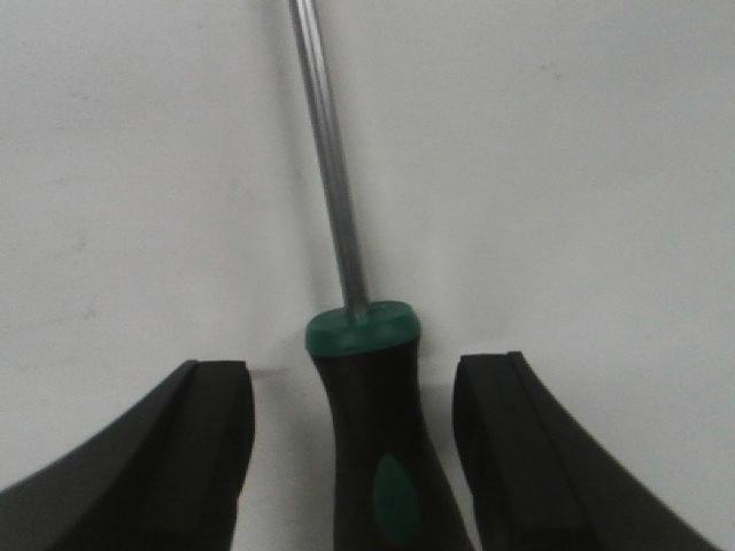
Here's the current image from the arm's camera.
Estimate depth: the surface at (542, 256). Roughly is fine.
Answer: About 14 cm
Between the surface at (210, 478) and the surface at (617, 449), which is nearer the lens?
Answer: The surface at (210, 478)
In terms of distance to the camera, which is greater: the surface at (629, 452) or the surface at (234, 478)?
Answer: The surface at (629, 452)
Under 7.9 cm from the camera, the surface at (620, 84)? Yes or no?
Answer: No
Estimate the distance from the camera to the surface at (354, 99). Roughly is fine.
Answer: About 13 cm
